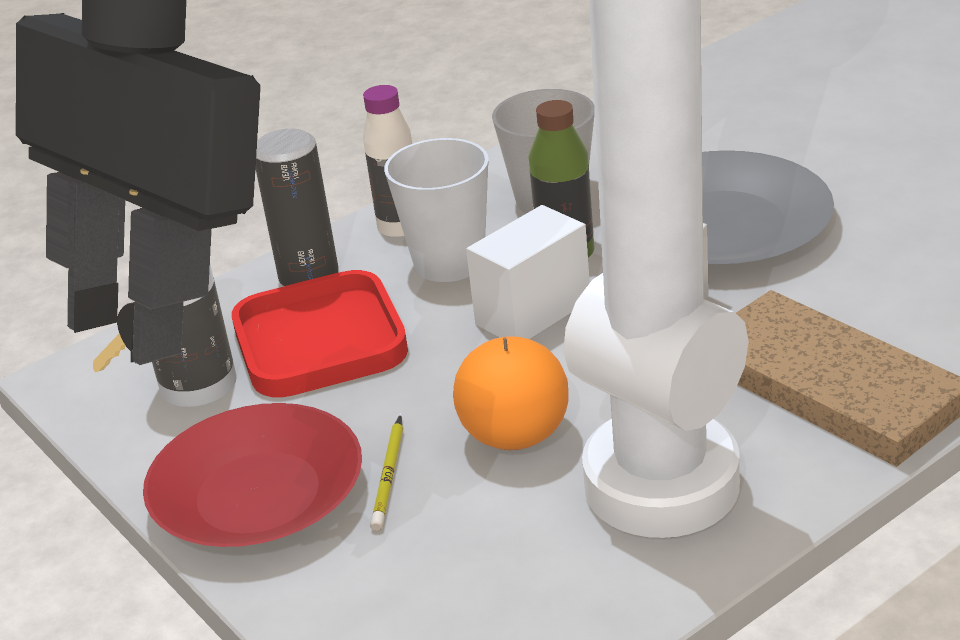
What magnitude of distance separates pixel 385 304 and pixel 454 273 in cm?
7.7

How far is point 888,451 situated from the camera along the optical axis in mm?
1082

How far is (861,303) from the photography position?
4.094 ft

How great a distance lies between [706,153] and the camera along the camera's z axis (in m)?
1.427

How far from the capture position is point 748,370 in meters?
1.159

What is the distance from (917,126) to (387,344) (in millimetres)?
568

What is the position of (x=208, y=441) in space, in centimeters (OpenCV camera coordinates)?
(-20.1, 9.0, 116.1)

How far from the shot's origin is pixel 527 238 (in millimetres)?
1237

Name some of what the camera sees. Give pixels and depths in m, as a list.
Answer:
- box [845, 379]: 1.132 m

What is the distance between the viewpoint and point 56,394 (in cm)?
125.6

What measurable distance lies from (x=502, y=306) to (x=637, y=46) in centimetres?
39.7

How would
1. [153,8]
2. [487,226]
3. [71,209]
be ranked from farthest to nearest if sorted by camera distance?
[487,226] > [71,209] > [153,8]

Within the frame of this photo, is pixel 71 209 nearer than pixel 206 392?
Yes

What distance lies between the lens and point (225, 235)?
319.5 cm

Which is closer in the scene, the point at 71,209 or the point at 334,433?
the point at 71,209

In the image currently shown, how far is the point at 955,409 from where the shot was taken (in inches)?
43.72

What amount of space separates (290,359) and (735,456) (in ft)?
1.266

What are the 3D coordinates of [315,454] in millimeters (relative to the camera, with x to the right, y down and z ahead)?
(-120, 99, 1147)
